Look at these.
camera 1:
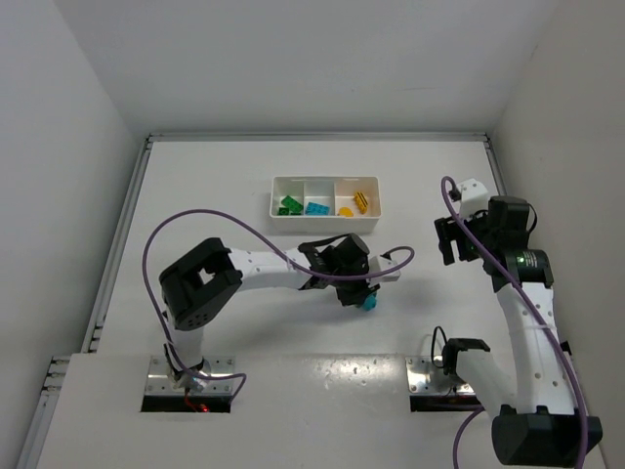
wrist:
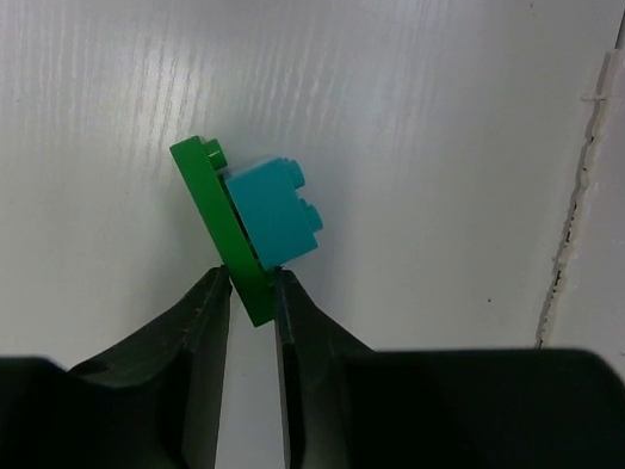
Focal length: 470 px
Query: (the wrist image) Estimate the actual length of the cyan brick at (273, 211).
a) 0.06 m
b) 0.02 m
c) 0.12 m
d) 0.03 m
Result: d
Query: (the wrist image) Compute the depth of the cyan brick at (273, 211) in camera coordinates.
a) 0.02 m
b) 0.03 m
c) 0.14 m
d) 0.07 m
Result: c
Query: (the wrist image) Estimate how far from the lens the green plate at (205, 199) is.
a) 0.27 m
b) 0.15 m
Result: b
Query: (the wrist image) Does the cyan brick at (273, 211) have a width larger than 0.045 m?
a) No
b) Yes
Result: a
